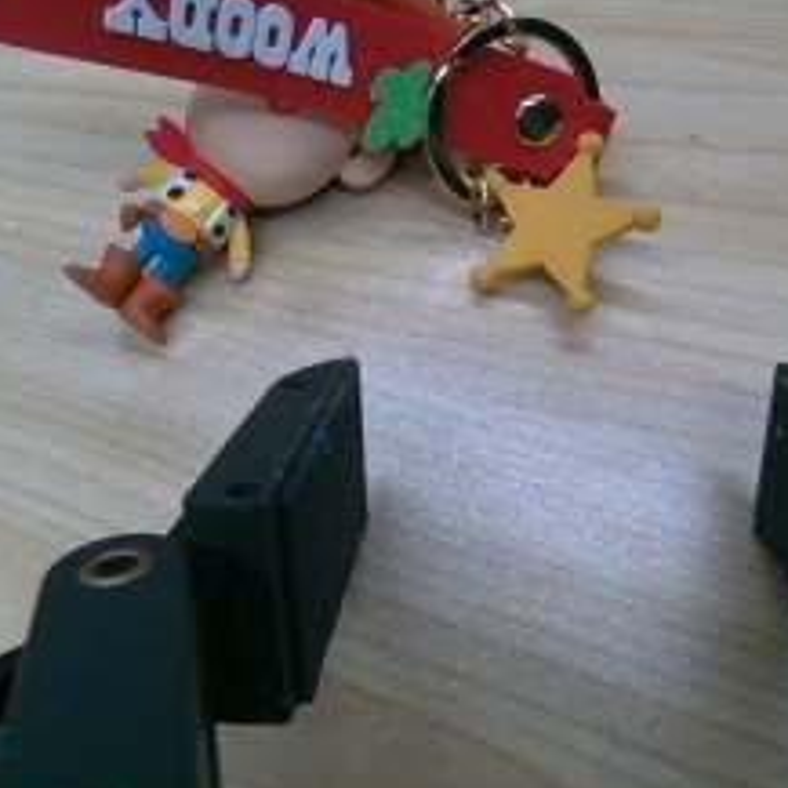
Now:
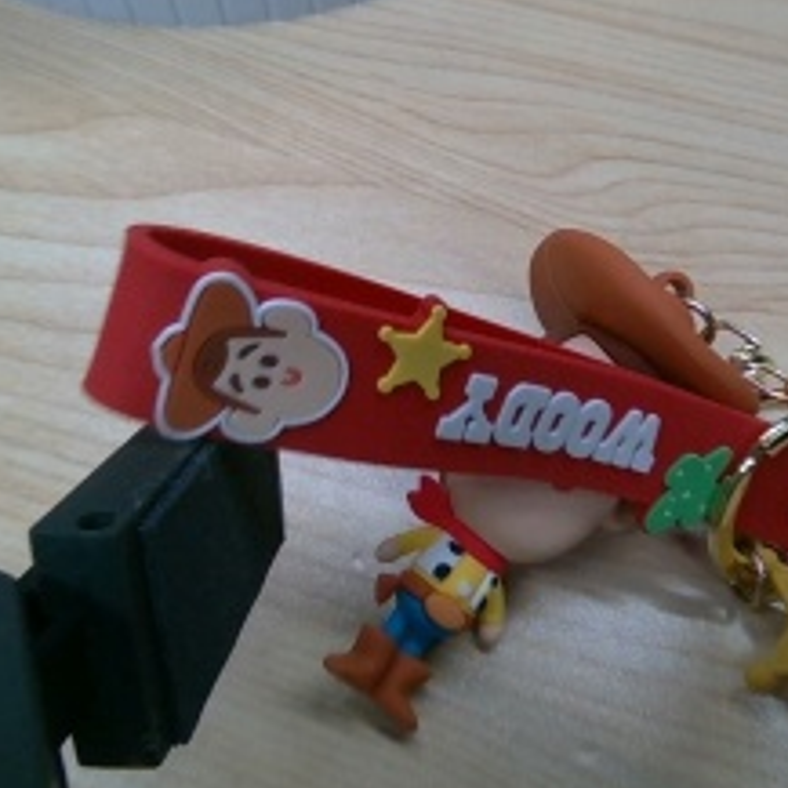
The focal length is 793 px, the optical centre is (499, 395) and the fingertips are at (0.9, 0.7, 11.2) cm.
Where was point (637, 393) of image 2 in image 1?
[316, 1]
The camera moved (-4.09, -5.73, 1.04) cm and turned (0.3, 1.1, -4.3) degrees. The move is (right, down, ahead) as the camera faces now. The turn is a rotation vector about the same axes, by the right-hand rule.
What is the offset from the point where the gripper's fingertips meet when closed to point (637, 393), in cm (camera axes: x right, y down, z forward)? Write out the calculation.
Match in image 1: (316, 1)
Lens distortion: small
Without the rotation = (316, 1) rotated by (-0.3, -1.1, 4.3) degrees = (330, -9)
Parallax in y = -9 - 393 = -402 px
Pixels from centre = -9 - 395 = -404 px
Depth = (focal length * move down - pixels from centre * move ahead) / parallax = (793 * (-5.73) - (-404) * 1.04) / (-402) = (-4543.89 - (-420.16)) / (-402) = -4123.73 / (-402) = 10.3 cm
Right of the camera = (x - centre x) * depth / focal length = (637 - 499) * 10.3 / 793 = 1.8 cm
Down from the camera = (y - centre y) * depth / focal length = (393 - 395) * 10.3 / 793 = 0.0 cm
Offset = (right, down, depth) - fingertips = (1.8, 0.0, 10.3) - (0.9, 0.7, 11.2) = (0.9, -0.7, -0.9) cm
Between the fingers? yes
